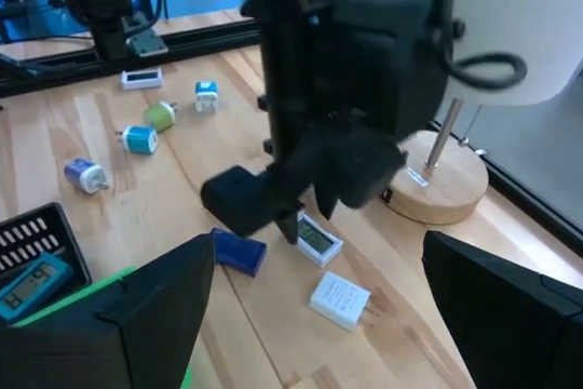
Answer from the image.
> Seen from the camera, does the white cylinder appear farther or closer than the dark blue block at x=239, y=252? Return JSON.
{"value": "closer"}
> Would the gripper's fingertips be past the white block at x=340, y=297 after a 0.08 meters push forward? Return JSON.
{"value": false}
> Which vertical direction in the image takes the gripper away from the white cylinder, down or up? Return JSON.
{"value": "down"}
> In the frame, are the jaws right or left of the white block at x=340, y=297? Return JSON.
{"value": "left"}
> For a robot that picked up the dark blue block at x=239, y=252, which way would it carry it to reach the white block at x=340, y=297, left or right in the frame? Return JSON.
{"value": "right"}
